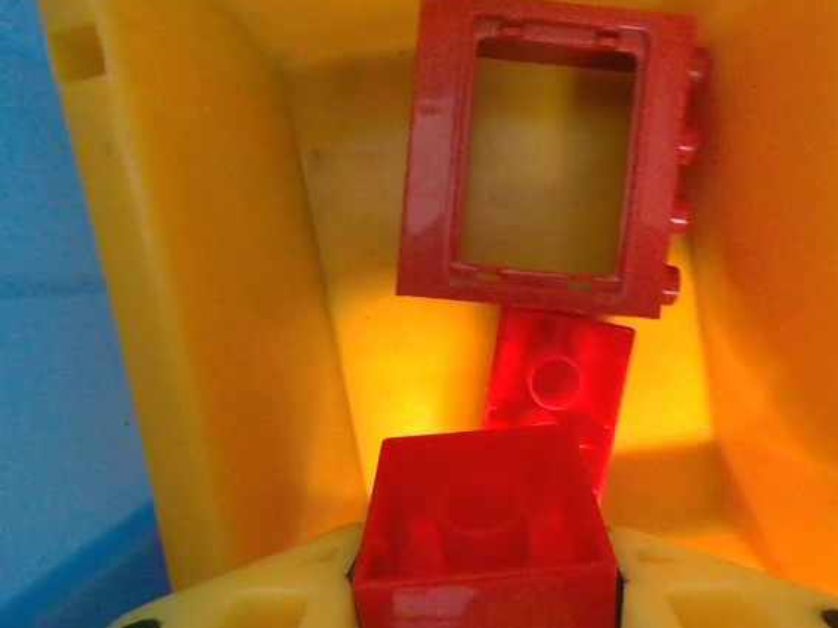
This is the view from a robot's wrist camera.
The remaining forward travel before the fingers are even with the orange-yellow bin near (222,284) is 0.02 meters.
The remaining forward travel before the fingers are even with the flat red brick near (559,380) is 0.05 meters.
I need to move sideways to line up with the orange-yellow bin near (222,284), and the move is 0.05 meters to the left.
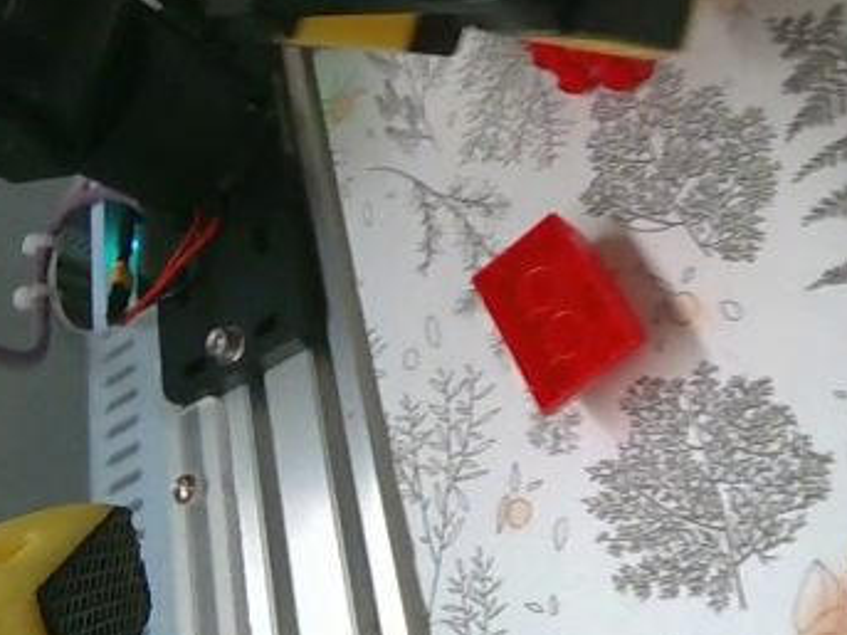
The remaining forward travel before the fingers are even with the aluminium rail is 0.16 meters.
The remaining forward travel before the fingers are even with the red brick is 0.15 meters.
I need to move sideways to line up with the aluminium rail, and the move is 0.07 meters to the left.
